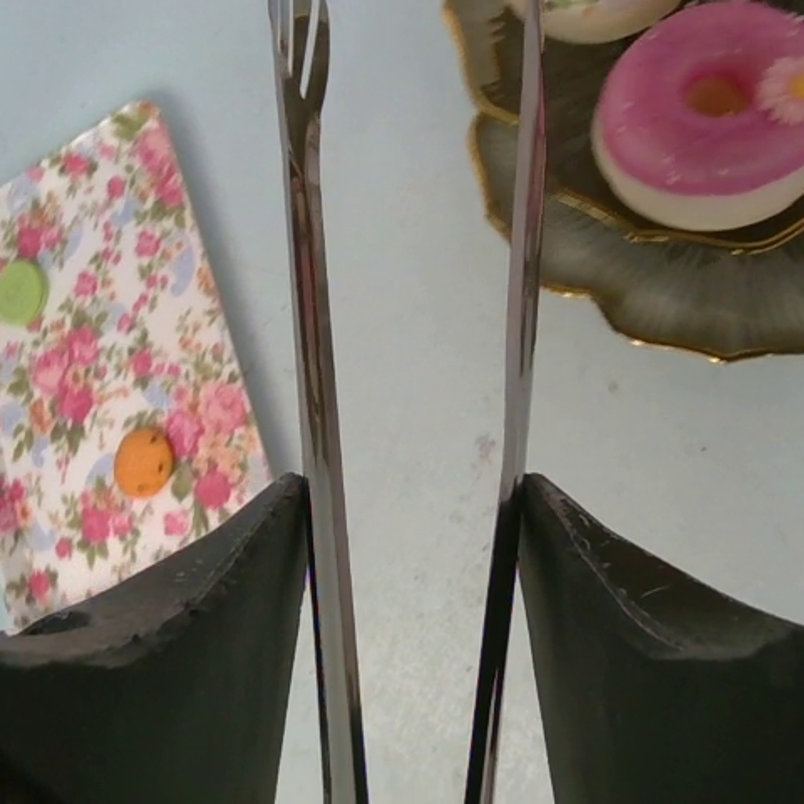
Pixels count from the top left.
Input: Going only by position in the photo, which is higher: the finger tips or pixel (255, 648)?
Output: In the photo, the finger tips appear higher than pixel (255, 648).
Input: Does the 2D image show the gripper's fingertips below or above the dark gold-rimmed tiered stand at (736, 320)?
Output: The gripper's fingertips appear below the dark gold-rimmed tiered stand at (736, 320) in the 2D image.
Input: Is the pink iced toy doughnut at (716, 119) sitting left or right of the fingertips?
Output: It's right for the pink iced toy doughnut at (716, 119).
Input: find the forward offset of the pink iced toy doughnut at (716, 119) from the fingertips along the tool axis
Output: Still 106 millimetres.
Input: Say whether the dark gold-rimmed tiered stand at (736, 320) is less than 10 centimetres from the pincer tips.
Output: No.
